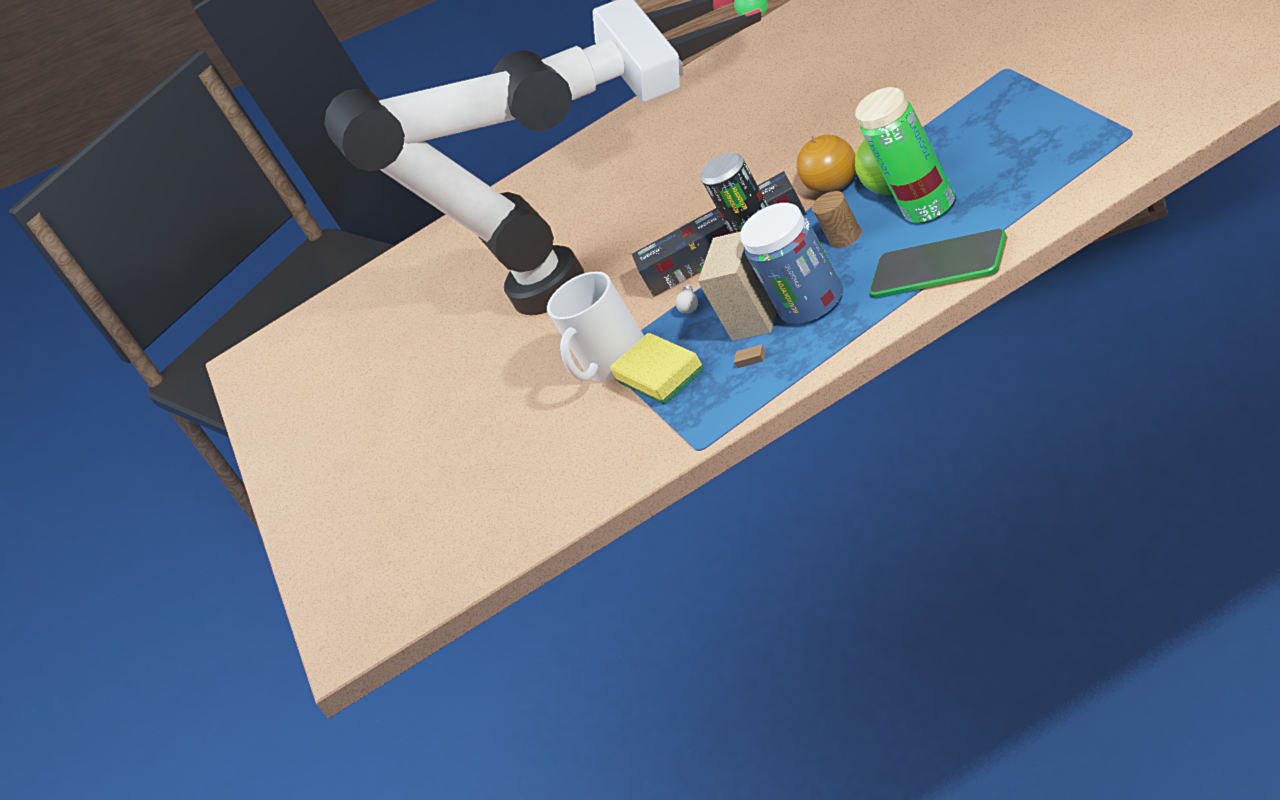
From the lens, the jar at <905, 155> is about 2.66 m away.
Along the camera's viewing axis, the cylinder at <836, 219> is 2.73 m out.
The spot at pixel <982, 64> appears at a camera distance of 2.92 m.
